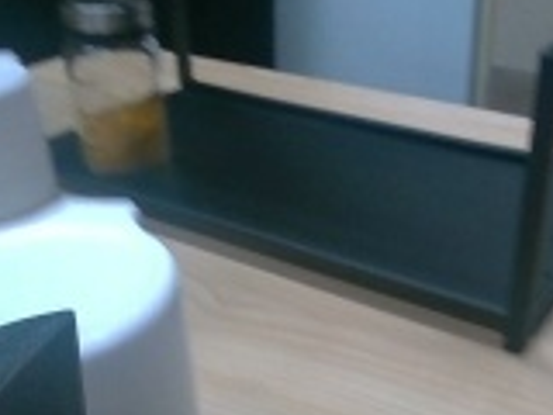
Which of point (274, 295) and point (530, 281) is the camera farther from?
Point (274, 295).

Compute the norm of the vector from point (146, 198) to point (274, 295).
14.9cm.

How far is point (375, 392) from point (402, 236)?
14.6cm.

